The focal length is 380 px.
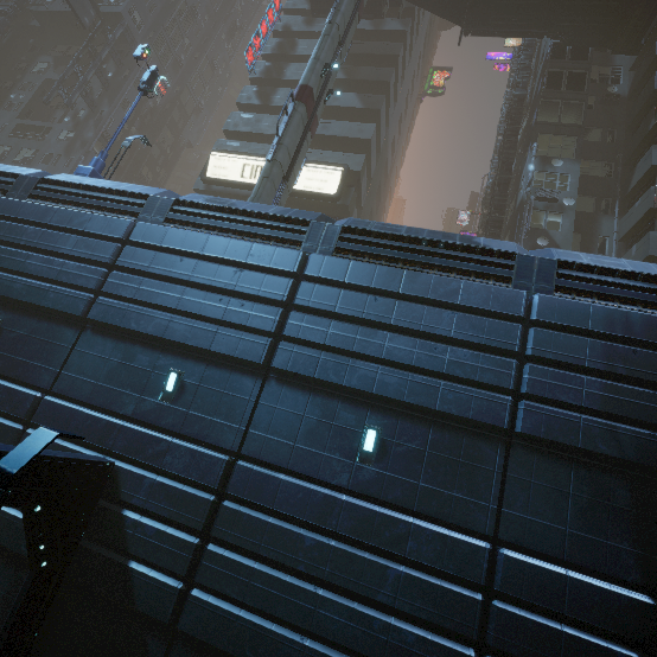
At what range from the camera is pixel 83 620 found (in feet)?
26.6

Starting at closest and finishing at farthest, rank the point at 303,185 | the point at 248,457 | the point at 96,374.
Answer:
1. the point at 248,457
2. the point at 96,374
3. the point at 303,185

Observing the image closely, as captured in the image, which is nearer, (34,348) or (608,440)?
(608,440)

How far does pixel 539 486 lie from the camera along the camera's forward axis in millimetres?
8197

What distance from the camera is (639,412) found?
27.5 ft

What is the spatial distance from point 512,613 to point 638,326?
688cm

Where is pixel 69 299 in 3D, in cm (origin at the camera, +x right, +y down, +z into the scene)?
(-794, -88, 1138)

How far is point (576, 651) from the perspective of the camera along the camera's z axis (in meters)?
6.89

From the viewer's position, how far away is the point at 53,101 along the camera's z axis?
4200 cm

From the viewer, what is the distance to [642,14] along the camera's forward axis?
24.9m

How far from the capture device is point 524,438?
8534 mm

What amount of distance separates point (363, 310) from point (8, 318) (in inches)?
438

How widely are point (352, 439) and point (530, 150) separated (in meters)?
25.0

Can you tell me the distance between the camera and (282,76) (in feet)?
105

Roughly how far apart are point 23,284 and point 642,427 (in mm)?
17313

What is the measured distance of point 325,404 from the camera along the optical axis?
9.42m

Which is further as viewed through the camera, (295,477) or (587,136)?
(587,136)

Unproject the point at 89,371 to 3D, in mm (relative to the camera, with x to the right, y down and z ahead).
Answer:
(-6839, 1245, 10565)

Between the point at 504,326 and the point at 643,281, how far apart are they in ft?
13.3

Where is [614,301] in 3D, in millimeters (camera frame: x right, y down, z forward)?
(7250, -660, 9932)

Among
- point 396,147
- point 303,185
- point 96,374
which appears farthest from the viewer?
point 396,147

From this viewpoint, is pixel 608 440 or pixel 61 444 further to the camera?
pixel 61 444

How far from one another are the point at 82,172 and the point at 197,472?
13.6m
